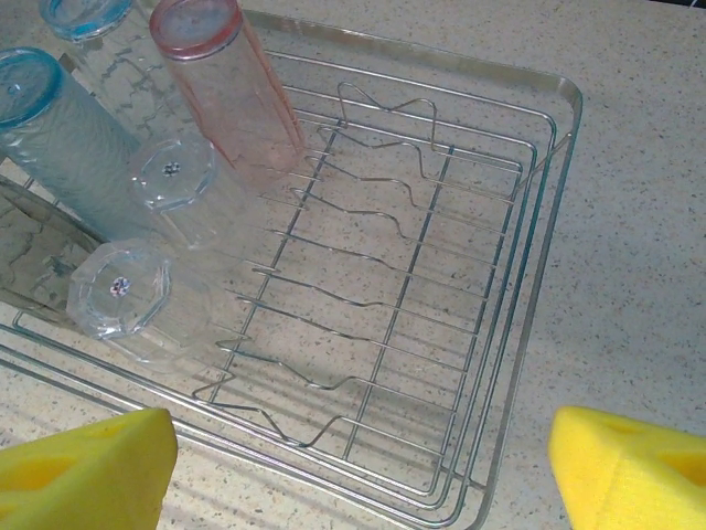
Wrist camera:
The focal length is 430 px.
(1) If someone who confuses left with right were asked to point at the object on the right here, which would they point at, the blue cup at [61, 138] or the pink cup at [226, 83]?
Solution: the blue cup
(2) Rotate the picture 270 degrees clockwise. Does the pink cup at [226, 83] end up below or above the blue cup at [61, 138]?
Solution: above
